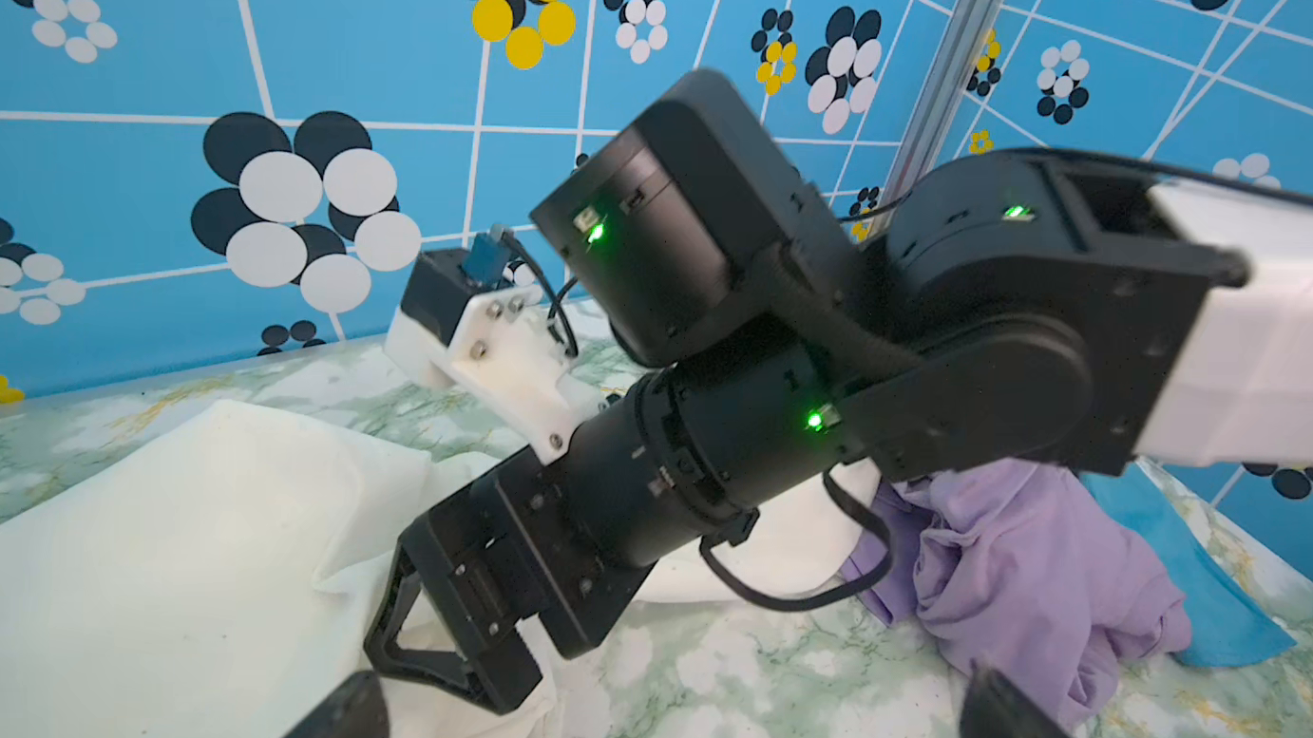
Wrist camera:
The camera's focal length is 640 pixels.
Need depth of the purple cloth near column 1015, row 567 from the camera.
roughly 40 centimeters

